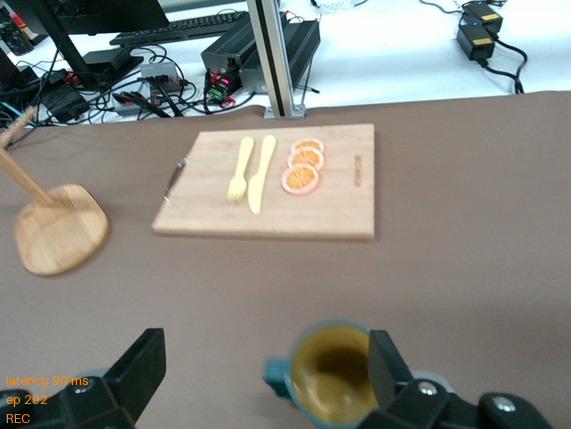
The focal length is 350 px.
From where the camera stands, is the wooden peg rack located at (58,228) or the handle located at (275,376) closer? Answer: The handle.
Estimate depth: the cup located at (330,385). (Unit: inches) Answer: 12.3 in.
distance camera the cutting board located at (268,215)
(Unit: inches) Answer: 19.7 in.
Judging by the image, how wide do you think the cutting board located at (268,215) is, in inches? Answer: 12.9 in.
